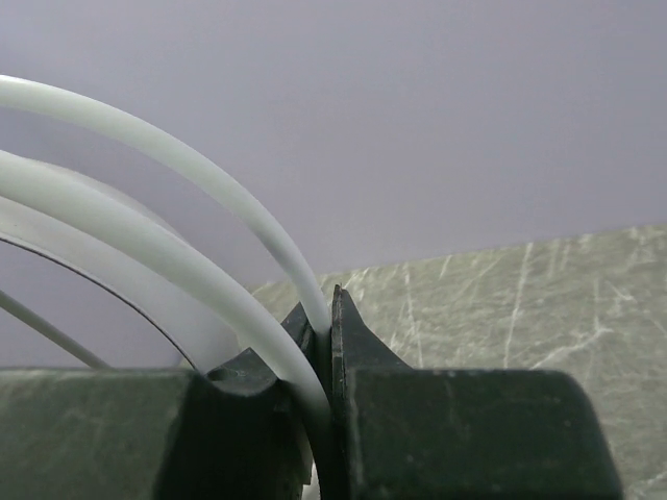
Measured from the camera, is the point at (632, 428) farther than the point at (117, 31)? Reply YES or NO.
NO
what is distance of the point at (105, 22) to the camera
Measure in inches. Roughly is fine.
24
From this vantage point, how far off is the point at (424, 343)? Measure in inches. Roughly is fine.
28
Which lies at a shorter distance from the camera: the point at (612, 314) or the point at (186, 408)?
point at (186, 408)
Between the point at (131, 239) and the point at (612, 314), how far is it? Measure in inches. Roughly is fine.
28
Has the point at (131, 239) got more than 1.2 in of space between it and the camera? Reply YES or NO.
YES
